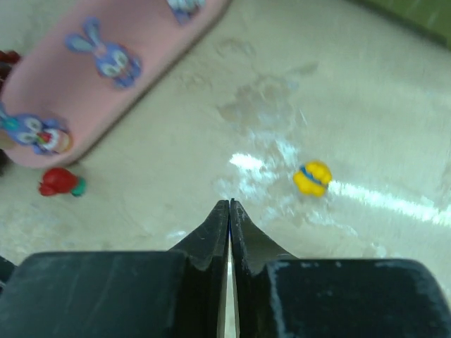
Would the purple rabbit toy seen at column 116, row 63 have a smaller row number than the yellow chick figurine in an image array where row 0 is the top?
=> yes
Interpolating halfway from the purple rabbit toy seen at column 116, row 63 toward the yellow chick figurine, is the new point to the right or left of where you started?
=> right
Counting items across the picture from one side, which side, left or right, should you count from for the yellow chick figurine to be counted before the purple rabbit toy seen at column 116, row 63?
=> right
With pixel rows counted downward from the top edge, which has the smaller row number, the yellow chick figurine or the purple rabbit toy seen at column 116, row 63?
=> the purple rabbit toy
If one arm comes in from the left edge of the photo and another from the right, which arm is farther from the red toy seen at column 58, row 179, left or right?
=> right
